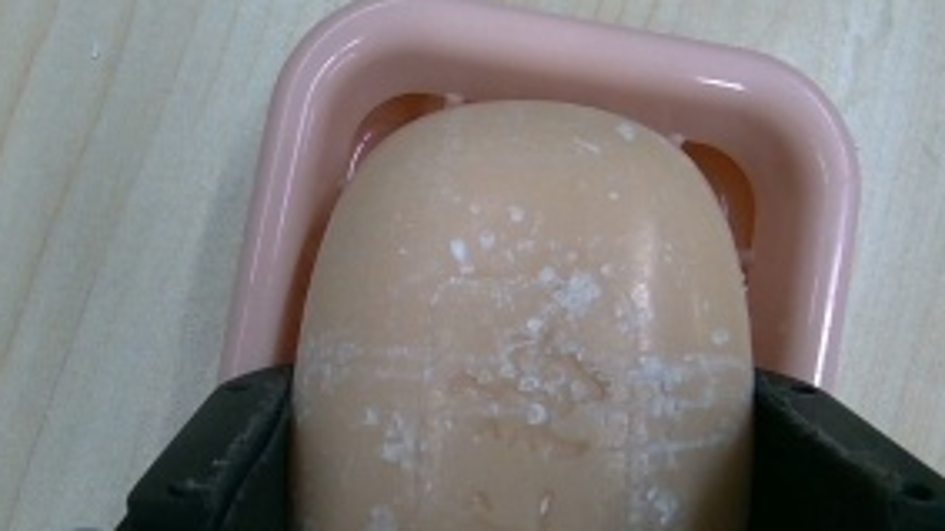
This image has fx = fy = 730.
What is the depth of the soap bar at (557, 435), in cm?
8.2
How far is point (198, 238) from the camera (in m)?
0.131
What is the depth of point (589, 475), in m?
0.075
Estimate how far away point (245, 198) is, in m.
0.131
